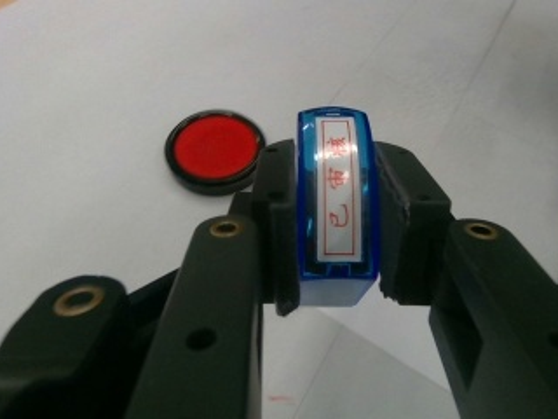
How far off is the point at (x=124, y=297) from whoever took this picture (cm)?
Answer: 6.5 cm
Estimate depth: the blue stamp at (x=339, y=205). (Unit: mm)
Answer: 91 mm
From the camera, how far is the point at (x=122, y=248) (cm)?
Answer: 23.6 cm
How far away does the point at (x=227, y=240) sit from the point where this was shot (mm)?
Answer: 77 mm
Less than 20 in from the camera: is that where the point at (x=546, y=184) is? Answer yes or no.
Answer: Yes
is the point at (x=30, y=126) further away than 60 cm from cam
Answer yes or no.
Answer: No
